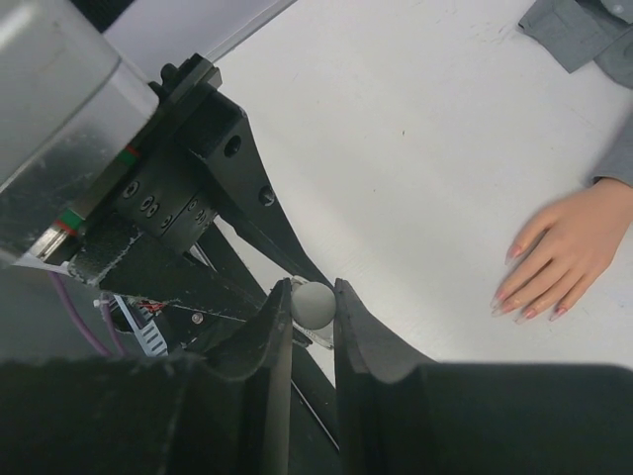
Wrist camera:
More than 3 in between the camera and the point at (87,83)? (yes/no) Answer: No.
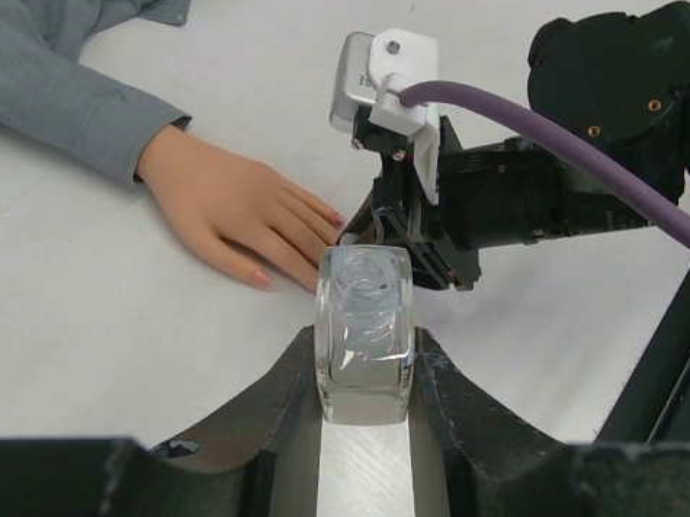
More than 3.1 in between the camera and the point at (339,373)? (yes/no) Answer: Yes.
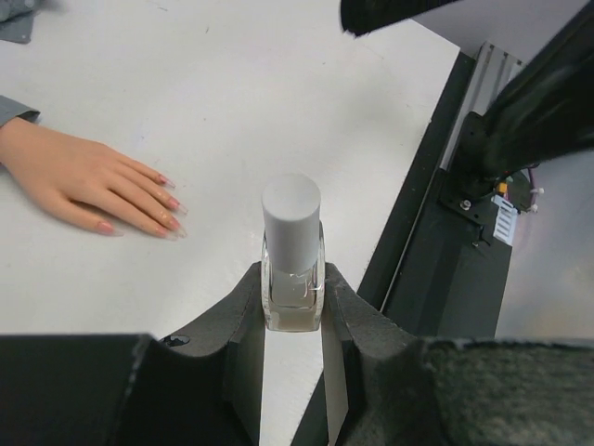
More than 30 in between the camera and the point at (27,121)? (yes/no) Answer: No.
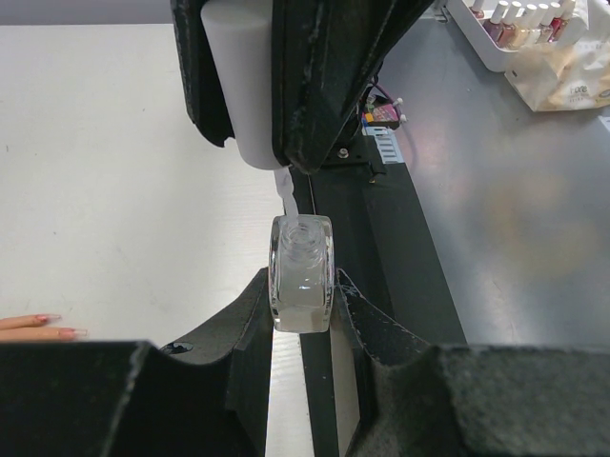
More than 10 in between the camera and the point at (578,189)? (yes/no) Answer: Yes.
